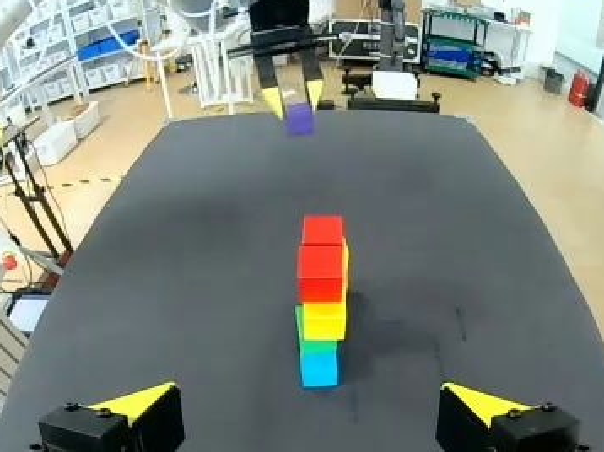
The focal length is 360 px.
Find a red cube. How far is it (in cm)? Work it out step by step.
Position in the image: (321, 275)
Opposite edges: (320, 245), (320, 301)
Span in the image = 301 - 245 = 56 px
Physical span ~ 3.9 cm
Distance = focal length * physical span / span in the image = 360 * 3.9 / 56 = 25.1 cm
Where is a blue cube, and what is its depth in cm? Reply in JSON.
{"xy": [318, 365], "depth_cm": 28.9}
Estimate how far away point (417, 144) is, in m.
0.605
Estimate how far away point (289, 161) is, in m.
0.563
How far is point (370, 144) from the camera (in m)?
0.600
